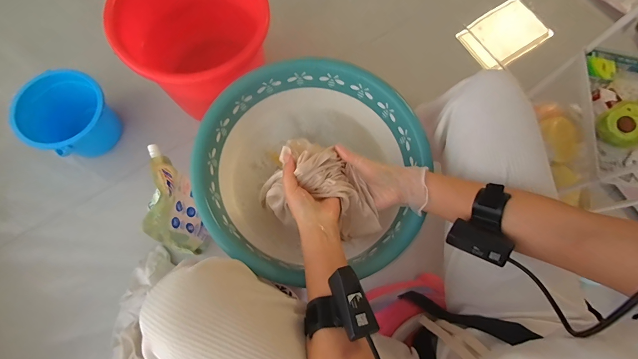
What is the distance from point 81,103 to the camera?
80.6 centimetres

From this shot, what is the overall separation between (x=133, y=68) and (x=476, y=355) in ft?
2.454

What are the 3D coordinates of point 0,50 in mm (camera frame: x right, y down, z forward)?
(-1423, -578, 1430)

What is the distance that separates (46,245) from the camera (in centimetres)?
110.8

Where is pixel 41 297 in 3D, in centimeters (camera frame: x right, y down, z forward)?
(-85.1, 36.0, 98.1)

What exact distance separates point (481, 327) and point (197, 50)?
2.723ft

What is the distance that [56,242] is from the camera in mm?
1147

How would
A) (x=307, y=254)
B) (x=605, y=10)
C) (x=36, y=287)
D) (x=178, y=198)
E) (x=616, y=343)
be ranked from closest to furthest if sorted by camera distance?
(x=616, y=343) < (x=307, y=254) < (x=178, y=198) < (x=36, y=287) < (x=605, y=10)

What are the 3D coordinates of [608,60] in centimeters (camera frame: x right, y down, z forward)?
(61.3, -25.2, 67.6)

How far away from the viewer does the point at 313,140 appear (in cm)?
61.3

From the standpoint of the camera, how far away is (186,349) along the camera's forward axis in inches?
12.67

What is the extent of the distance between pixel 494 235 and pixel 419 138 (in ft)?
0.656

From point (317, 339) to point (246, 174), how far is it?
32.5 centimetres

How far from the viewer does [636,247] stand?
0.284 meters

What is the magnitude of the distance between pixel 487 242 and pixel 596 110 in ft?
1.646

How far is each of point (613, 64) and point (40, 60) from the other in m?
2.181

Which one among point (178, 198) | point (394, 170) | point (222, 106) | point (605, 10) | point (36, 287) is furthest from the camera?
point (605, 10)

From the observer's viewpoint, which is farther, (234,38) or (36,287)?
(36,287)

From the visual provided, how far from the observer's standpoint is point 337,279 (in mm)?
354

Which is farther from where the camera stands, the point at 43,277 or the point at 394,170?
the point at 43,277

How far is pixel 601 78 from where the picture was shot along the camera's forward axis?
26.41 inches

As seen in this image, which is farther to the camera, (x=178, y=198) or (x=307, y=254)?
(x=178, y=198)

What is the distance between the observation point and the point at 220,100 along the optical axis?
51.5 centimetres
